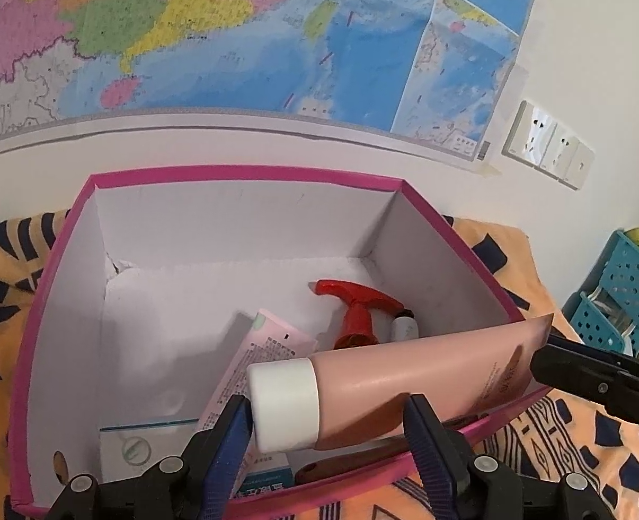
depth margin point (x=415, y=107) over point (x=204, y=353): 3.4 inches
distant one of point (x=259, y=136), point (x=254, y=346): point (x=259, y=136)
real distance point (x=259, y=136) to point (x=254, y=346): 7.9 inches
